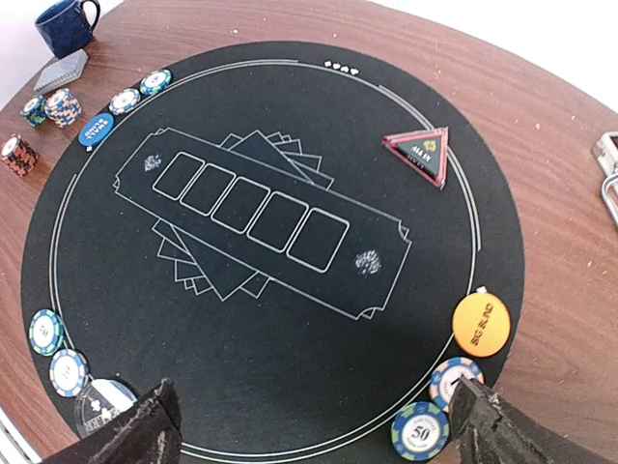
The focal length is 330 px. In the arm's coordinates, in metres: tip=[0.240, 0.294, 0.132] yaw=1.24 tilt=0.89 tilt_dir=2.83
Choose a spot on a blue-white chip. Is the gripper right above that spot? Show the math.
Blue-white chip: pixel (419, 429)
Where the gripper would land: (323, 394)
Gap right in the picture ≈ 0.064 m
Gap up in the picture ≈ -0.029 m
Picture right, in the arm's axes = (cos(yaw), sin(yaw)) = (cos(1.24), sin(1.24)) = (0.325, 0.946)
Picture up, in the arm's axes = (-sin(yaw), cos(yaw)) = (-0.946, 0.325)
Move = gap right · picture right + gap up · picture up = 0.064 · (0.325, 0.946) + (-0.029) · (-0.946, 0.325) = (0.048, 0.051) m
Target = tip + move = (0.240, 0.294) + (0.048, 0.051) = (0.288, 0.345) m
Length of the move = √(0.048² + 0.051²) = 0.070 m
Lined up (within 0.02 m)? 0.070 ≥ 0.02, so no
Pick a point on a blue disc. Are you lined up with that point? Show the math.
Blue disc: pixel (99, 126)
Where the gripper would land: (323, 394)
Gap right in the picture ≈ -0.251 m
Gap up in the picture ≈ 0.255 m
Picture right, in the arm's axes = (cos(yaw), sin(yaw)) = (cos(1.24), sin(1.24)) = (0.325, 0.946)
Picture up, in the arm's axes = (-sin(yaw), cos(yaw)) = (-0.946, 0.325)
Move = gap right · picture right + gap up · picture up = -0.251 · (0.325, 0.946) + 0.255 · (-0.946, 0.325) = (-0.323, -0.155) m
Target = tip + move = (0.240, 0.294) + (-0.323, -0.155) = (-0.083, 0.139) m
Length of the move = √((-0.323)² + (-0.155)²) = 0.358 m
Lined up (within 0.02 m)? 0.358 ≥ 0.02, so no
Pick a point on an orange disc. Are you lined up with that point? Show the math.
Orange disc: pixel (481, 318)
Where the gripper would land: (323, 394)
Gap right in the picture ≈ 0.118 m
Gap up in the picture ≈ 0.046 m
Picture right, in the arm's axes = (cos(yaw), sin(yaw)) = (cos(1.24), sin(1.24)) = (0.325, 0.946)
Picture up, in the arm's axes = (-sin(yaw), cos(yaw)) = (-0.946, 0.325)
Move = gap right · picture right + gap up · picture up = 0.118 · (0.325, 0.946) + 0.046 · (-0.946, 0.325) = (-0.005, 0.127) m
Target = tip + move = (0.240, 0.294) + (-0.005, 0.127) = (0.235, 0.421) m
Length of the move = √((-0.005)² + 0.127²) = 0.127 m
Lined up (within 0.02 m)? 0.127 ≥ 0.02, so no
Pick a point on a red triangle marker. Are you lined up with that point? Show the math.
Red triangle marker: pixel (421, 149)
Where the gripper would land: (323, 394)
Gap right in the picture ≈ 0.093 m
Gap up in the picture ≈ 0.198 m
Picture right, in the arm's axes = (cos(yaw), sin(yaw)) = (cos(1.24), sin(1.24)) = (0.325, 0.946)
Picture up, in the arm's axes = (-sin(yaw), cos(yaw)) = (-0.946, 0.325)
Move = gap right · picture right + gap up · picture up = 0.093 · (0.325, 0.946) + 0.198 · (-0.946, 0.325) = (-0.157, 0.152) m
Target = tip + move = (0.240, 0.294) + (-0.157, 0.152) = (0.083, 0.446) m
Length of the move = √((-0.157)² + 0.152²) = 0.219 m
Lined up (within 0.02 m)? 0.219 ≥ 0.02, so no
